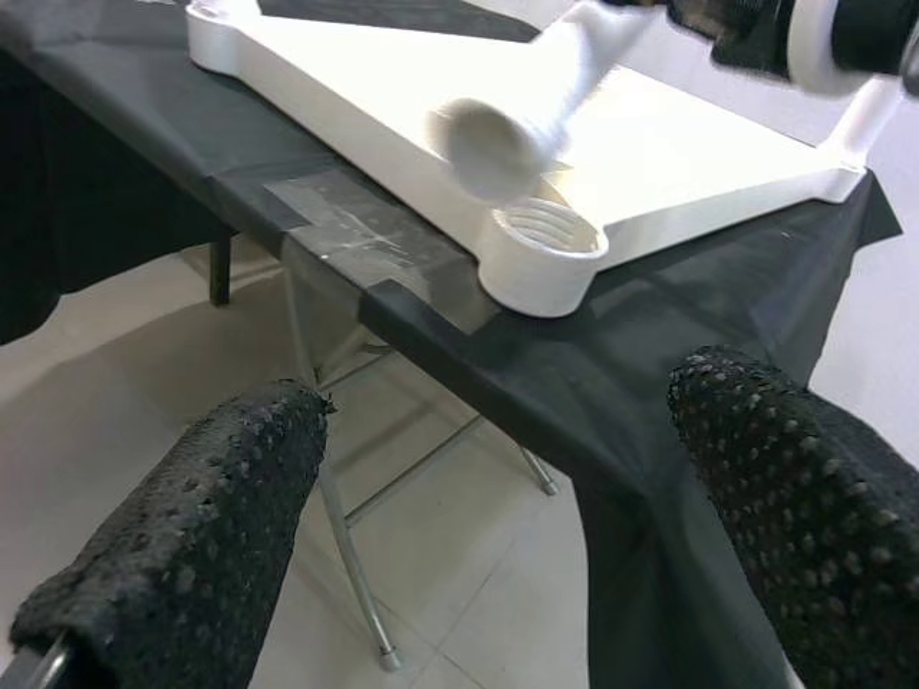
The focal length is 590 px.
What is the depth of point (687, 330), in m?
0.296
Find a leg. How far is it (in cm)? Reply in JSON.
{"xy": [218, 276], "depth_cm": 125.1}
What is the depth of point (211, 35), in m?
0.403
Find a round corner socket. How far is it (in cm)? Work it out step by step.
Location: (540, 251)
Edge pixels: (486, 231), (590, 283)
Span in the image = sqrt((590 - 486)^2 + (283 - 231)^2) = 116 px
Physical span ≈ 5.4 cm
Distance from the camera = focal length * physical span / span in the image = 590 * 5.4 / 116 = 27.5 cm
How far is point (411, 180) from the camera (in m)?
0.320
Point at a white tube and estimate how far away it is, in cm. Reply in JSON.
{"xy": [498, 139], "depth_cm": 18.5}
